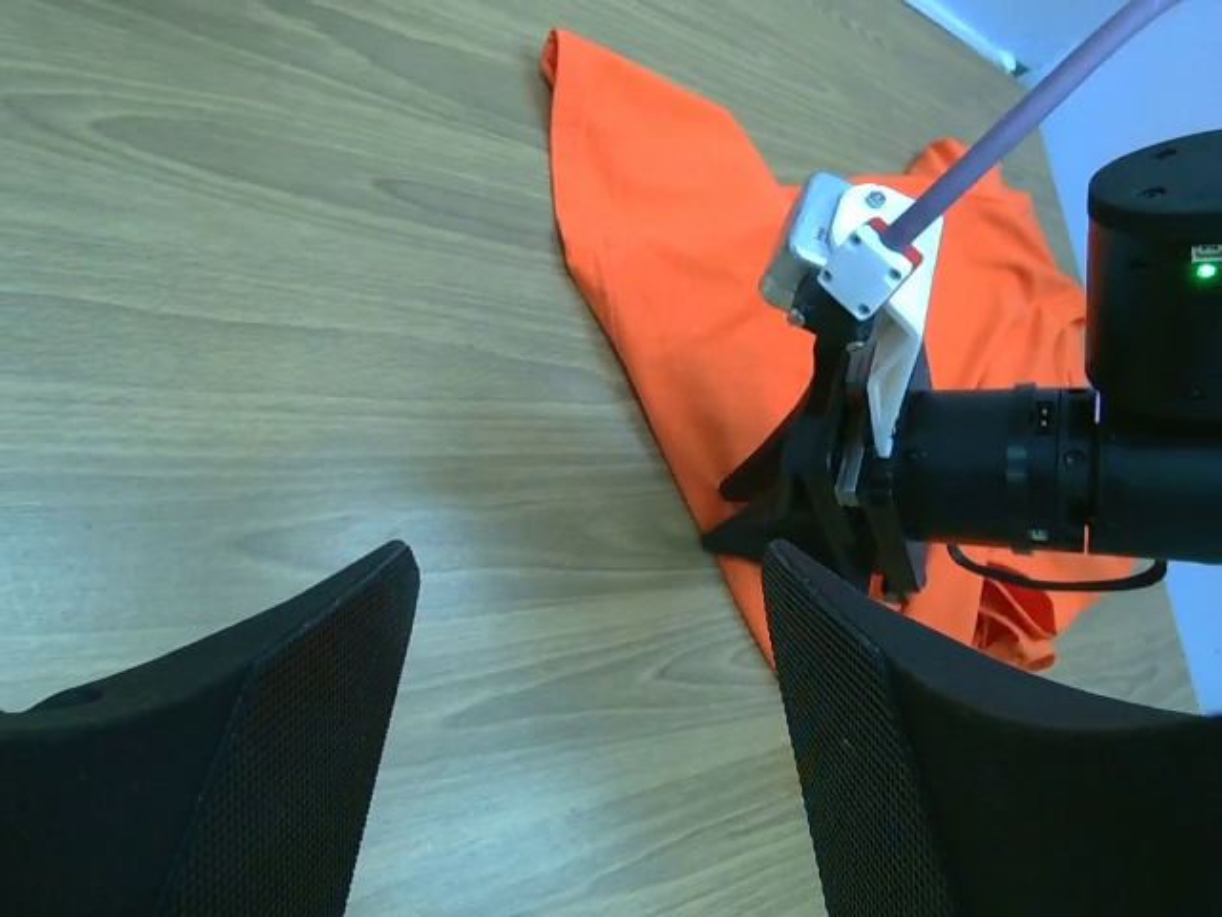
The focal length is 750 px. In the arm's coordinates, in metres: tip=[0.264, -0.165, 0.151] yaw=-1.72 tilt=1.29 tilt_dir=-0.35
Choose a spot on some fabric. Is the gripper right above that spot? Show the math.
Fabric: pixel (673, 209)
Spot straight below the gripper: (368, 627)
Gap right in the image ≈ 0.139 m
Gap up in the image ≈ 0.233 m
Image right, in the arm's axes = (cos(yaw), sin(yaw)) = (cos(-1.72), sin(-1.72)) = (-0.149, -0.989)
Image up, in the arm's axes = (-sin(yaw), cos(yaw)) = (0.989, -0.149)
Move = gap right × image right + gap up × image up = 0.139 × (-0.149, -0.989) + 0.233 × (0.989, -0.149) = (0.210, -0.172) m
New position = tip + move = (0.264, -0.165) + (0.210, -0.172) = (0.474, -0.337) m
Length of the move = √(0.210² + (-0.172)²) = 0.271 m
Lined up (within 0.02 m)? 0.271 ≥ 0.02, so no
